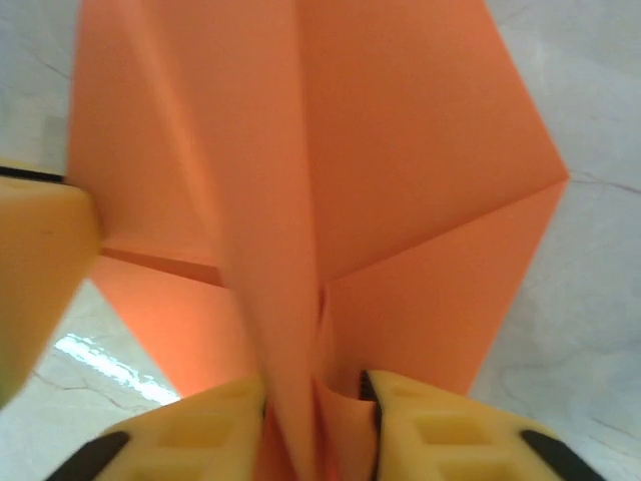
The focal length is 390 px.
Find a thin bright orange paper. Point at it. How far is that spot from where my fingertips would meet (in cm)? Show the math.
Where the fingertips would meet: at (322, 390), depth ≈ 9.3 cm
Thin bright orange paper: at (351, 155), depth ≈ 7.9 cm
Forward = object depth - fingertip depth = 7.9 - 9.3 = -1.4 cm
Right of the fingertips ≈ 0.6 cm
Down from the fingertips ≈ -5.2 cm
Distance = sqrt(forward^2 + right^2 + down^2) = sqrt((-1.4)^2 + 0.6^2 + (-5.2)^2) = 5.4 cm
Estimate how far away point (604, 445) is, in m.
0.085
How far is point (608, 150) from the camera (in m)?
0.071
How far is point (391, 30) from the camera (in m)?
0.073
